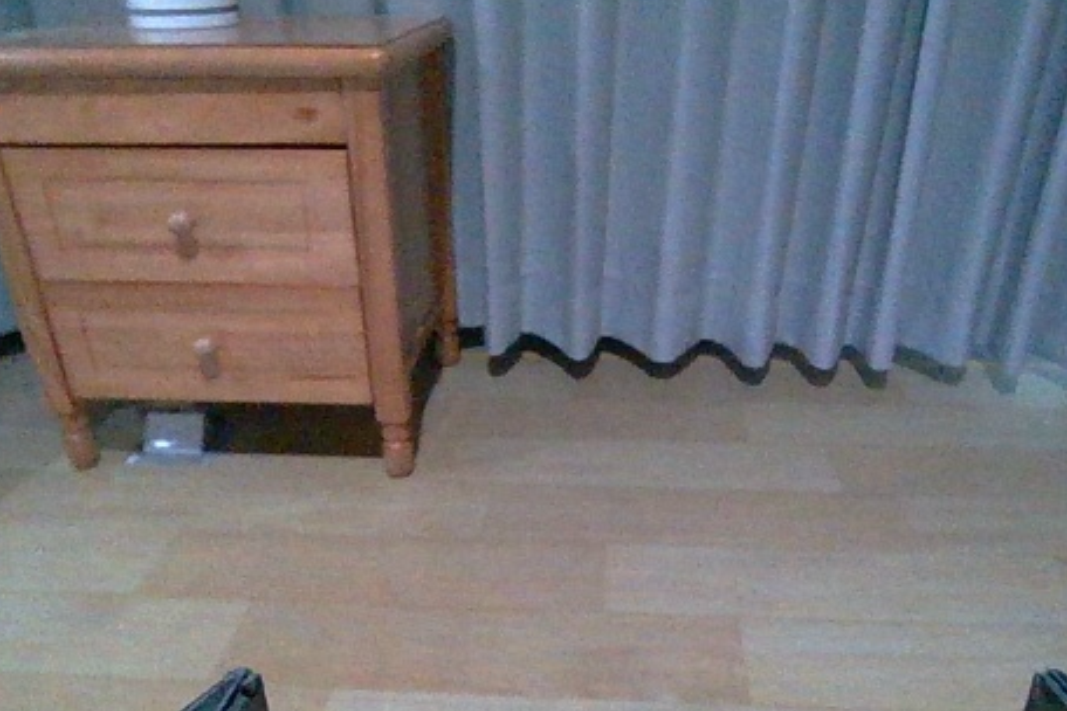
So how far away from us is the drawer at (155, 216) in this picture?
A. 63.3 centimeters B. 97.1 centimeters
B.

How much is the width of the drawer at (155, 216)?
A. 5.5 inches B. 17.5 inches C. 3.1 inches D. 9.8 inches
A.

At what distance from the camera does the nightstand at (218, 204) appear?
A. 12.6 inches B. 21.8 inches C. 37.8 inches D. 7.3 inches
C.

